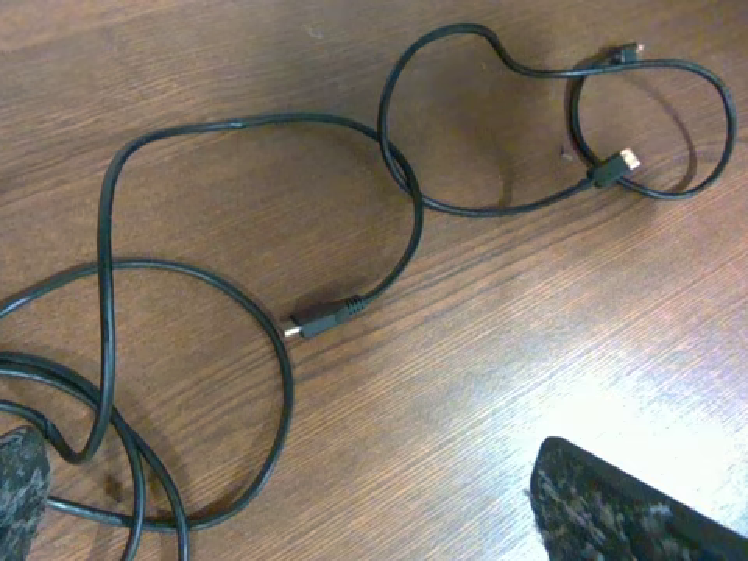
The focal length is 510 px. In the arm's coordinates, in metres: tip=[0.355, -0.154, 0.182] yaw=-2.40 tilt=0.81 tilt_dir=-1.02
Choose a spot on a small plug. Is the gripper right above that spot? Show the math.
Small plug: pixel (622, 162)
Where the gripper would land: (229, 456)
Error right in the picture ≈ 0.278 m
Error up in the picture ≈ 0.207 m
Picture right, in the arm's axes = (cos(yaw), sin(yaw)) = (cos(-2.40), sin(-2.40)) = (-0.737, -0.675)
Picture up, in the arm's axes = (-sin(yaw), cos(yaw)) = (0.675, -0.737)
Move = error right × picture right + error up × picture up = 0.278 × (-0.737, -0.675) + 0.207 × (0.675, -0.737) = (-0.065, -0.340) m
New position = tip + move = (0.355, -0.154) + (-0.065, -0.340) = (0.290, -0.494) m
Length of the move = √((-0.065)² + (-0.340)²) = 0.346 m
Lined up (within 0.02 m)? 0.346 ≥ 0.02, so no
